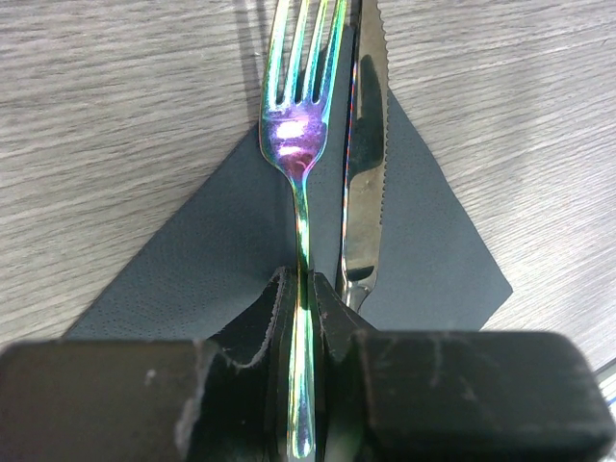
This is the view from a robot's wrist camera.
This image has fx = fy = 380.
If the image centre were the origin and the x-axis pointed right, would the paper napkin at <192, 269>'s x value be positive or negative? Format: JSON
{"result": "negative"}
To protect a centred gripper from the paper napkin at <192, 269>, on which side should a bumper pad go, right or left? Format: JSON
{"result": "left"}
